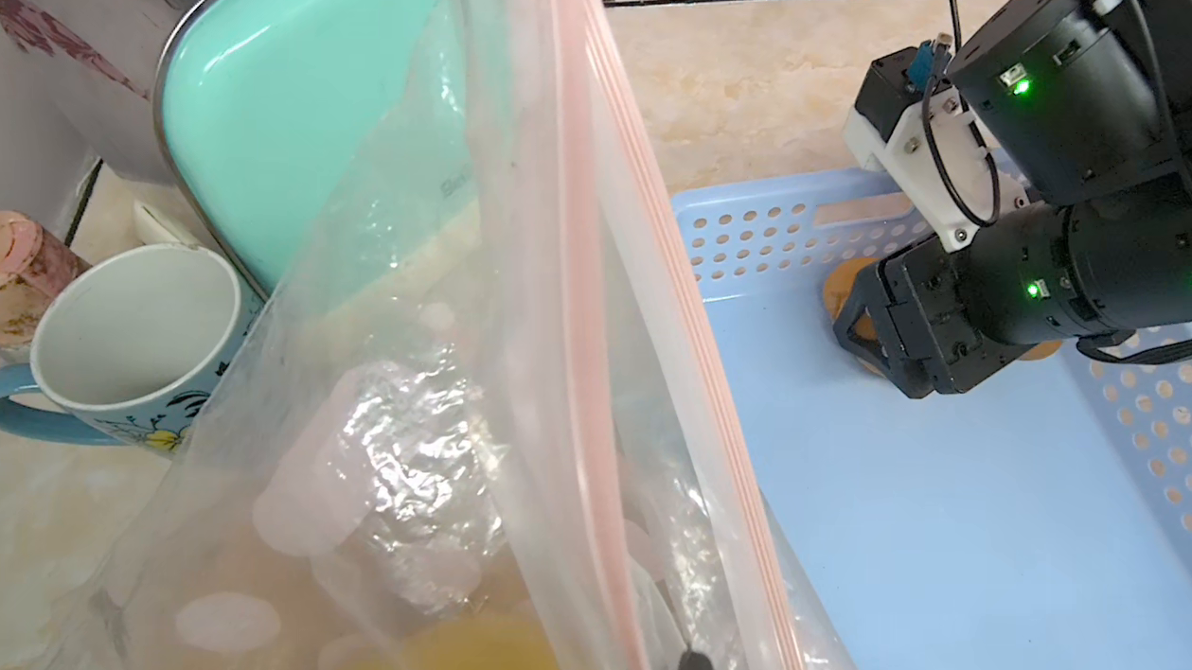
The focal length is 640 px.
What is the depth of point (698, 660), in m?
0.089
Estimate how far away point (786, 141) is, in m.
0.495
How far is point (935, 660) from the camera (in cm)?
31.2
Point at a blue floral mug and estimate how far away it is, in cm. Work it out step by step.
Location: (137, 338)
Opposite edges: (55, 298), (196, 415)
Size in pixels = √((196 − 55)² + (415 − 298)²) = 183 px
Actual size ≈ 8.1 cm
Distance from the camera = focal length × actual size / size in pixels = 640 × 8.1 / 183 = 28.3 cm
